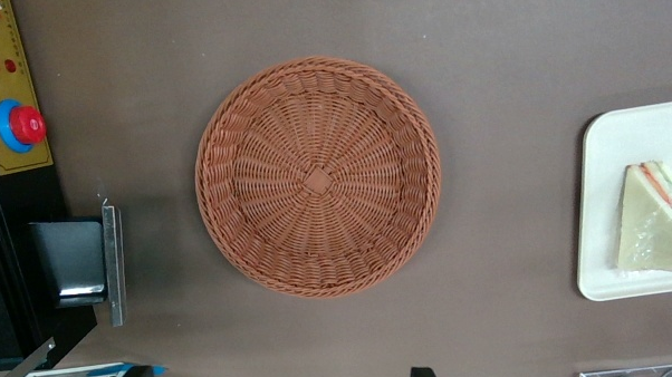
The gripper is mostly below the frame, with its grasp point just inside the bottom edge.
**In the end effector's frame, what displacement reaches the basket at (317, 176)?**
right: 1.4 cm, up: 6.1 cm, forward: 40.6 cm

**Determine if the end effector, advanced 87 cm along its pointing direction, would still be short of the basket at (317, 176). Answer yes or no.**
no

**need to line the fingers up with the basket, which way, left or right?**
right

